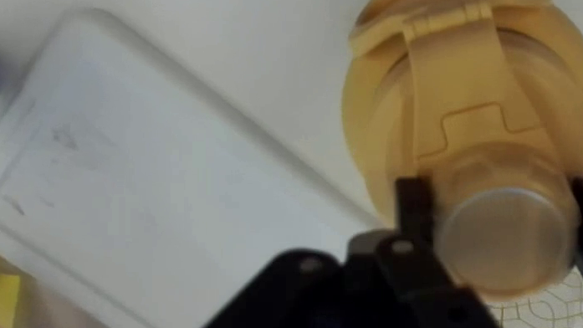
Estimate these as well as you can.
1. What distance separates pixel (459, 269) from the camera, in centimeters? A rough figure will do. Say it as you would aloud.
fourteen centimetres
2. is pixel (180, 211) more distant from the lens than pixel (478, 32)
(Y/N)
Y
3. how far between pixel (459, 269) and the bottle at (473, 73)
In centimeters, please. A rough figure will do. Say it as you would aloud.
five centimetres
